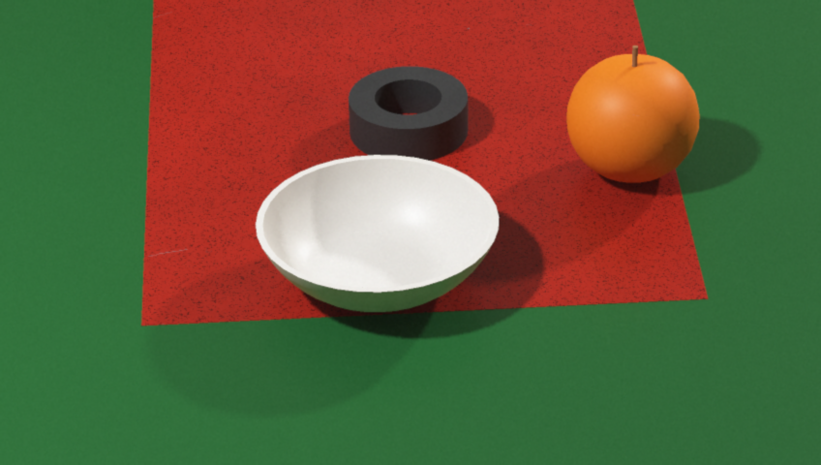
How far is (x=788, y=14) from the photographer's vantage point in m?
1.413

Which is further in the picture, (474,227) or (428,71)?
(428,71)

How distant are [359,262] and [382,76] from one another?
135 mm

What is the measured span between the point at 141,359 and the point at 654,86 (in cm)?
26.6

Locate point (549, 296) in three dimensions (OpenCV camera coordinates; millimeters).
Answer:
(61, 28, 1214)

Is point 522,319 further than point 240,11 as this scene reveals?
No

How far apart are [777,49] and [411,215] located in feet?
0.793

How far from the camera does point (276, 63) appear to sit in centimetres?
138.1

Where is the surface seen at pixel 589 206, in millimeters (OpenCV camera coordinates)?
(82, -12, 1271)

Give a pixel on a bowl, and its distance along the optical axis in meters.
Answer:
(378, 231), 1.249 meters

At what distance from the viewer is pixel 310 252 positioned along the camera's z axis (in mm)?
1233

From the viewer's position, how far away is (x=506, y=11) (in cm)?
142.0

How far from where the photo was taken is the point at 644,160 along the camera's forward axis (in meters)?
1.258

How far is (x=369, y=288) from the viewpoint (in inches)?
46.06

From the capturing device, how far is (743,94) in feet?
4.429

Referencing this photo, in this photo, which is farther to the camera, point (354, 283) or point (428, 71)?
point (428, 71)

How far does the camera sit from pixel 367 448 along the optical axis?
3.705 ft

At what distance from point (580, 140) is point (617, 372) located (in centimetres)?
14.2
